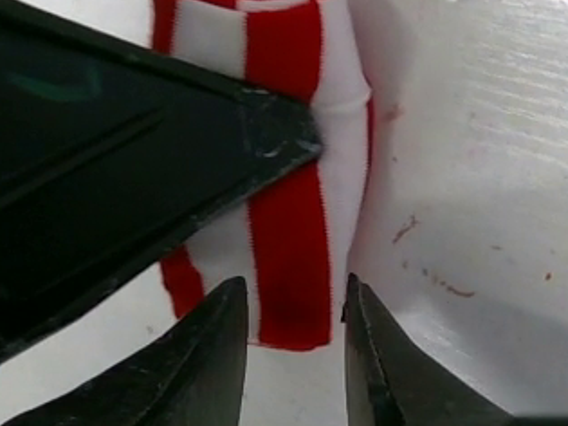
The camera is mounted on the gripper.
(1) Ranking the striped sock seen at column 309, row 89 and the spot at pixel column 38, row 296 by distance from the camera, which comes out farther? Return JSON.
Solution: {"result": "striped sock seen at column 309, row 89"}
(2) what is distance between the striped sock seen at column 309, row 89 and the spot at pixel column 274, row 197
[inches] Return JSON.
Solution: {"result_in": 1.0}
(3) Say the depth of the spot at pixel column 64, row 417. [inches] Return JSON.
Solution: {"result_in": 3.1}
(4) Estimate, in the real 3D scene, the distance from the spot at pixel column 421, row 392 to the spot at pixel column 502, row 132. [inches] Return JSON.
Solution: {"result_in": 3.0}
(5) Need depth of the spot at pixel column 51, row 361 from the camera. [inches] Return JSON.
Solution: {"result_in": 11.1}
(6) The spot at pixel column 502, row 132: more than 4 inches from the lens or not? Return JSON.
Solution: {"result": true}
(7) Compute the depth of the spot at pixel column 274, row 197 in camera coordinates. [inches] Return JSON.
Solution: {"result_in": 6.2}
